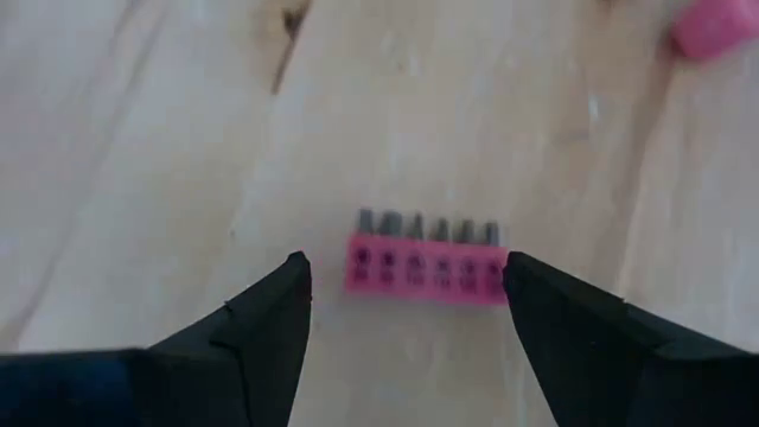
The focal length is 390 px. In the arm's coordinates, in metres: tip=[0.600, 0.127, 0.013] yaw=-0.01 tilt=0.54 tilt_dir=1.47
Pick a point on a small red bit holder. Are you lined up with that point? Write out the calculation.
Small red bit holder: at (428, 267)
Where the gripper would land: (409, 280)
Error right in the image ≈ 0.006 m
Error up in the image ≈ 0.004 m
Image right, in the arm's axes = (cos(yaw), sin(yaw)) = (cos(-0.01), sin(-0.01)) = (1.000, -0.010)
Image up, in the arm's axes = (-sin(yaw), cos(yaw)) = (0.010, 1.000)
Move = error right × image right + error up × image up = 0.006 × (1.000, -0.010) + 0.004 × (0.010, 1.000) = (0.006, 0.004) m
Target = tip + move = (0.600, 0.127) + (0.006, 0.004) = (0.606, 0.131) m
Length of the move = √(0.006² + 0.004²) = 0.007 m
Lined up (within 0.02 m)? 0.007 < 0.02, so yes
